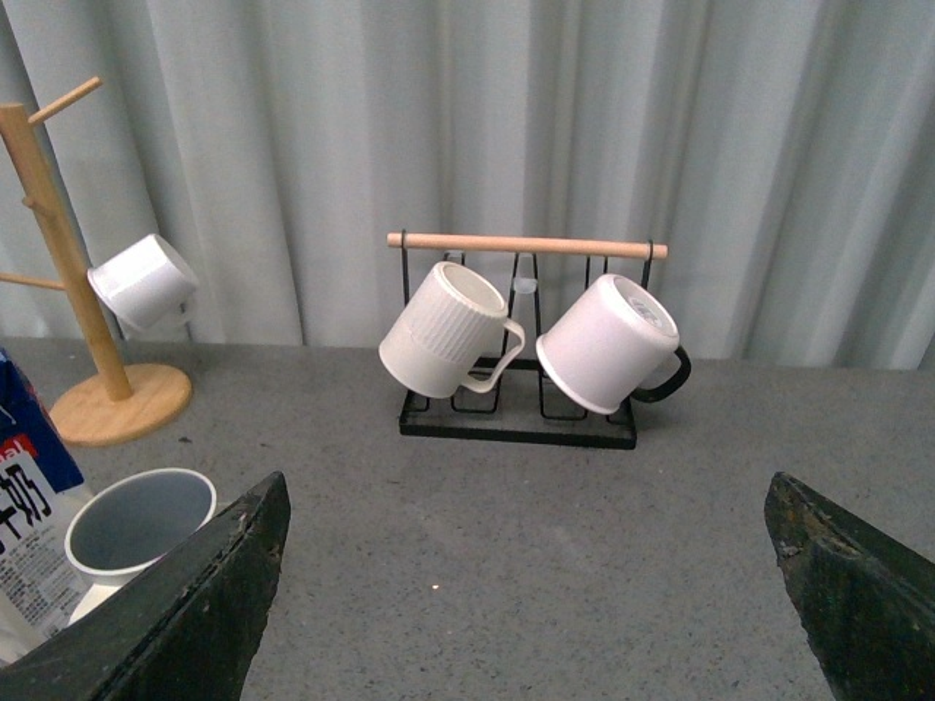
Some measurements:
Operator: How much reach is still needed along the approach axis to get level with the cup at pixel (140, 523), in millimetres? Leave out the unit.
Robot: 189
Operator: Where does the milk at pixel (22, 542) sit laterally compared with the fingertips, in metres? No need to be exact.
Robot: left: 0.25
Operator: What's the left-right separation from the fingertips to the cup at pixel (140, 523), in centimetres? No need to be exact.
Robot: left: 22
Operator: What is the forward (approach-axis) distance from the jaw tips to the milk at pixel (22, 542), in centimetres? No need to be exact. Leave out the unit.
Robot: 14
